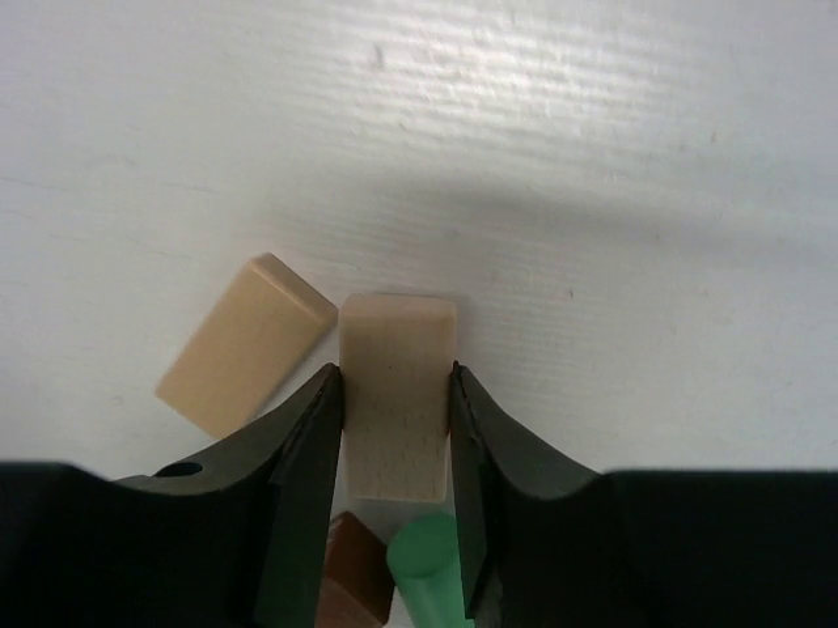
What width must the gripper clear to close on the brown block at 269,319? 3.0 centimeters
Quick question, how long is the brown block at 269,319? 6.1 centimeters
Give the depth of the green cylinder relative to the camera. 17.0 centimeters
